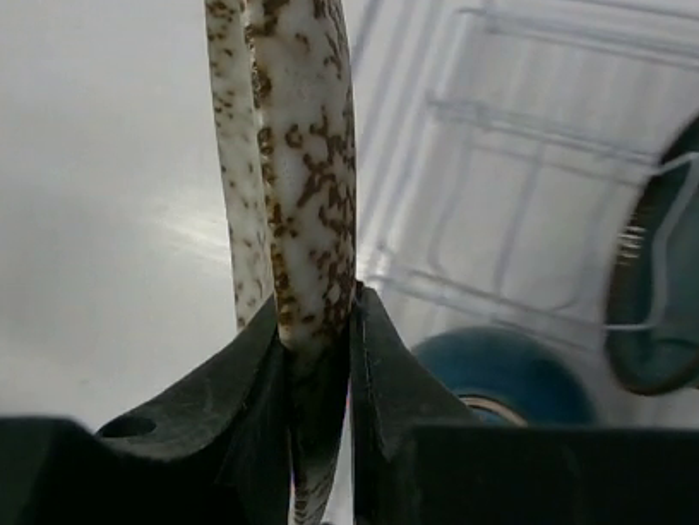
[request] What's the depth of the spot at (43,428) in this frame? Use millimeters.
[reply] 36 millimeters
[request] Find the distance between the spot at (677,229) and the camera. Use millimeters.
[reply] 318 millimeters
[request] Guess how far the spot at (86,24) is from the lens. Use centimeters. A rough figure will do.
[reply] 51 centimeters
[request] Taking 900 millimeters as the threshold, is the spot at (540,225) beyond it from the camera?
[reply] no
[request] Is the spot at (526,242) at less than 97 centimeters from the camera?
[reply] yes
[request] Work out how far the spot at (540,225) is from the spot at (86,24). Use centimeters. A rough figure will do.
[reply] 37 centimeters
